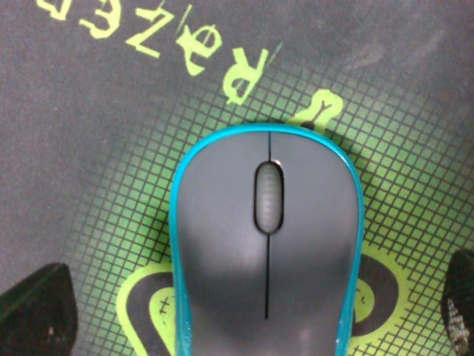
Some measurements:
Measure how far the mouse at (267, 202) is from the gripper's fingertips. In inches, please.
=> About 1.0 inches.
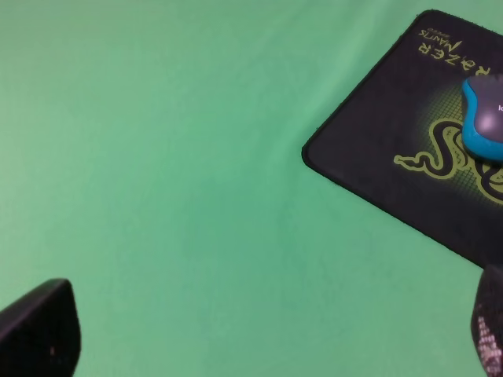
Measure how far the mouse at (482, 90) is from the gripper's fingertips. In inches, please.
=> About 14.7 inches.
